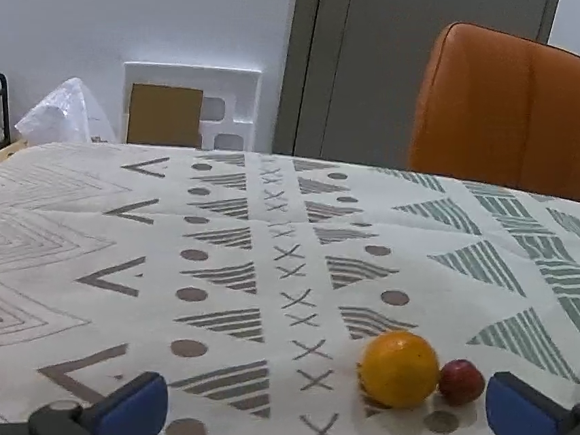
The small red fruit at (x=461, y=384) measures 23 millimetres across.
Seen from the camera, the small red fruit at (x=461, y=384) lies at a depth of 251 millimetres.
